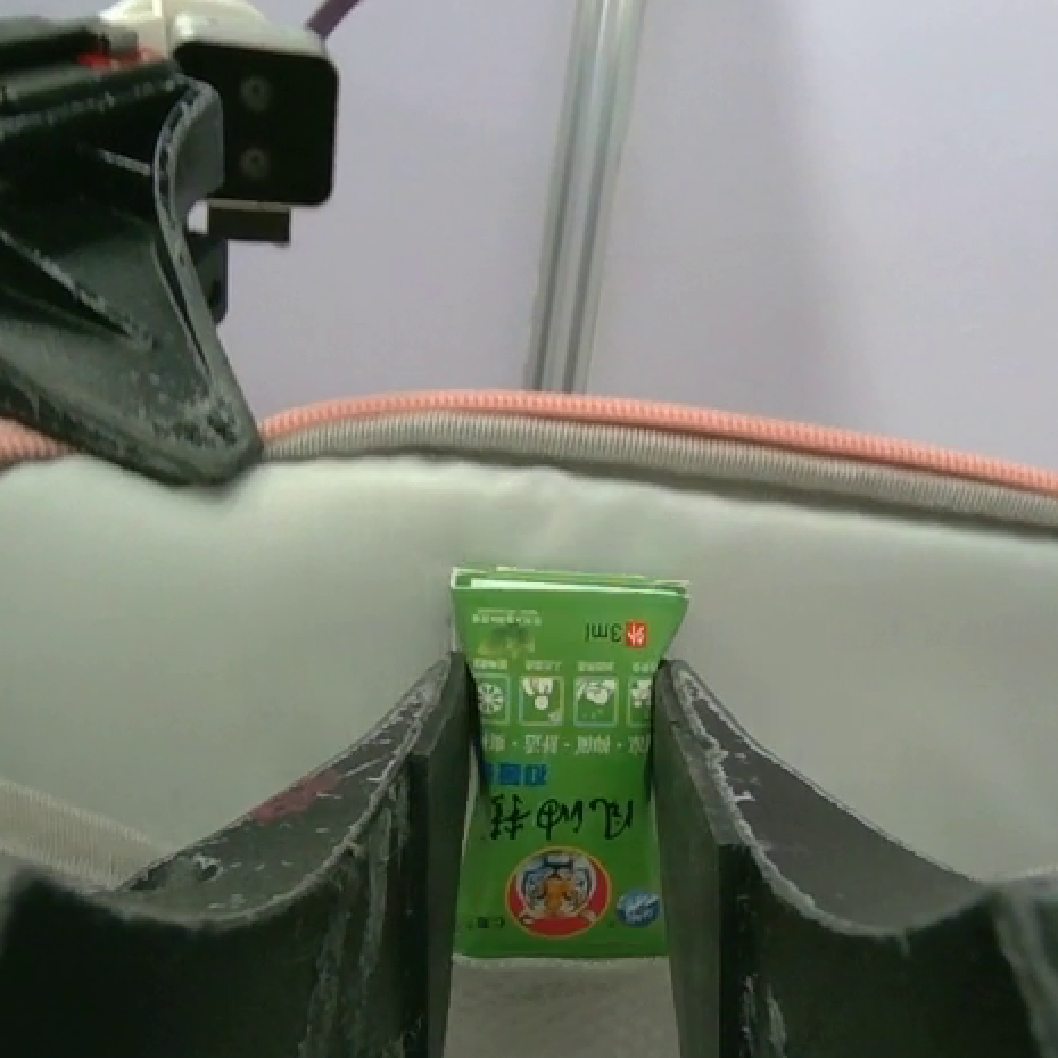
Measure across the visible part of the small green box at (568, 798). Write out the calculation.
Actual size ≈ 5.3 cm
Edges: (568, 572), (568, 956)
Size in pixels = 956 − 572 = 384 px
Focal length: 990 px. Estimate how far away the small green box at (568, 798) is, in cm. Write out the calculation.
Distance = focal length × actual size ÷ size in pixels = 990 × 5.3 ÷ 384 = 13.7 cm
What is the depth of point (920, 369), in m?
0.491
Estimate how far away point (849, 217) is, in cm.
51.7
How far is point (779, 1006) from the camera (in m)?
0.068
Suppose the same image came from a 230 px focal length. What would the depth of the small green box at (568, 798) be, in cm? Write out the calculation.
Distance = focal length × actual size ÷ size in pixels = 230 × 5.3 ÷ 384 = 3.2 cm
